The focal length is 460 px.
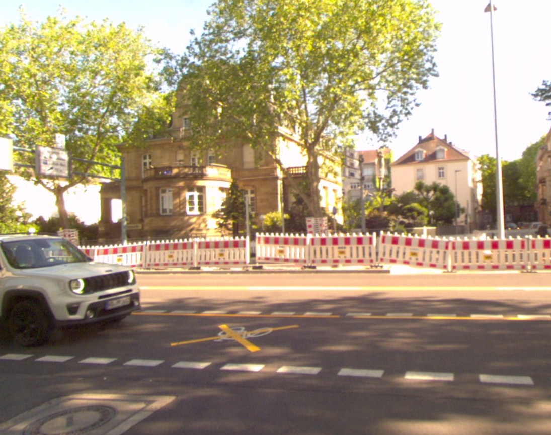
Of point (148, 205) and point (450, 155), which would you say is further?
point (450, 155)

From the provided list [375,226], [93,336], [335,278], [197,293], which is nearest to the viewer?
[93,336]

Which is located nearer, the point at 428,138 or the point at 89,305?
the point at 89,305

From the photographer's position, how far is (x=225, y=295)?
11.6 m

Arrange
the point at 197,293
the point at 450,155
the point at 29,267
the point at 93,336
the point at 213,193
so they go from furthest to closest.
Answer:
the point at 450,155
the point at 213,193
the point at 197,293
the point at 29,267
the point at 93,336

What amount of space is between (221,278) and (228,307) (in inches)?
219

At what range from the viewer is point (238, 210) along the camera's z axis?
36912 millimetres

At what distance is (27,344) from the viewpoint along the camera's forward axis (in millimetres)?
7342

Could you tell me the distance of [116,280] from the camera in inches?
317

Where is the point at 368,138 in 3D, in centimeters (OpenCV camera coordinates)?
(635, -529, 3021)

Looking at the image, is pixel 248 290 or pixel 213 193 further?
pixel 213 193

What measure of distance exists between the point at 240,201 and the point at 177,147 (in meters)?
12.4

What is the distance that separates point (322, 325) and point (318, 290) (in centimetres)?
393

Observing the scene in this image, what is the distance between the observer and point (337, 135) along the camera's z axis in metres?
31.1

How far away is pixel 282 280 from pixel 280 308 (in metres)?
4.48

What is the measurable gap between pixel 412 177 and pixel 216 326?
65571 millimetres

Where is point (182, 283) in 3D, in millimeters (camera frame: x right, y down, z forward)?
(-2762, 2074, 14715)

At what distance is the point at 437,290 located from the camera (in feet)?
33.9

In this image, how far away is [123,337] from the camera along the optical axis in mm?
8073

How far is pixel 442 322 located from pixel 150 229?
3626 centimetres

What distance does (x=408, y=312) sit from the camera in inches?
323

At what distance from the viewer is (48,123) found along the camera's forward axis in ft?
109

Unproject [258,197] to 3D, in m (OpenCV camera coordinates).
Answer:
(-1.19, -1.76, 41.62)
